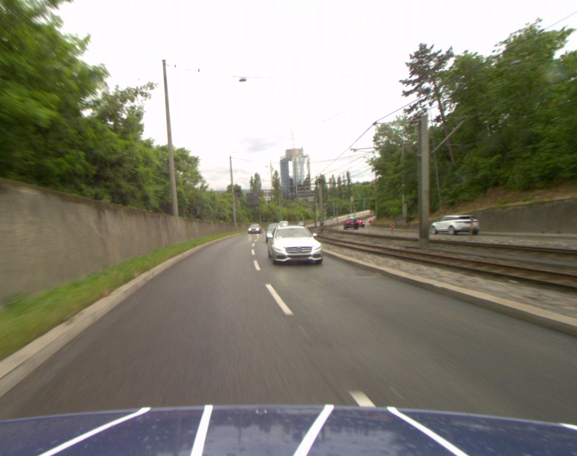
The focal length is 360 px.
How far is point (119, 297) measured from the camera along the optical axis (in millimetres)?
7176

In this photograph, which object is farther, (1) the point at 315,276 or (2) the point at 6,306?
(1) the point at 315,276

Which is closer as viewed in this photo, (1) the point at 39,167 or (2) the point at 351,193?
(1) the point at 39,167

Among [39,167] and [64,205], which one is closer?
[64,205]

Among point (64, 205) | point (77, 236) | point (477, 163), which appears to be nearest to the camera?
point (64, 205)

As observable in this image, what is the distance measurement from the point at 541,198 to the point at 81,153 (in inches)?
1203

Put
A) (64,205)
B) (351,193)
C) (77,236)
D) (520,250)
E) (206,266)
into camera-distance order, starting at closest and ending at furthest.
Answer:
(64,205), (77,236), (206,266), (520,250), (351,193)

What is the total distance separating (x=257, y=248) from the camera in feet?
70.6

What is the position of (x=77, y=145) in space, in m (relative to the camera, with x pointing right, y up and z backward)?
(-7.87, 3.06, -11.83)

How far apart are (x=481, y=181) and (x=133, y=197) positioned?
35.0 m

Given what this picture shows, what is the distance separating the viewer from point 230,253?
1878 cm

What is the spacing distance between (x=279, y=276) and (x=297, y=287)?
6.36 feet

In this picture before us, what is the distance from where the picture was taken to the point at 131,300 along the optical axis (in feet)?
24.8

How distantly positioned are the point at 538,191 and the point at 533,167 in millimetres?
1936

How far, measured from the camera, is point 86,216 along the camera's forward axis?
9005 mm

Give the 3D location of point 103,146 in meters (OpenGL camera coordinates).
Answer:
(-7.26, 3.17, -12.63)

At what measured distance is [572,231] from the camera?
1074 inches

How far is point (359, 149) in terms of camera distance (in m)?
18.6

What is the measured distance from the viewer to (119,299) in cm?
701

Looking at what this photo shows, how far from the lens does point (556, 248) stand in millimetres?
16795

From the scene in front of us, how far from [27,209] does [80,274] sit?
100 inches

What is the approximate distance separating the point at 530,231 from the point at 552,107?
36.2ft

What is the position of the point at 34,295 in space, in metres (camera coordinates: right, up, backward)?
(-4.81, -1.29, -5.84)
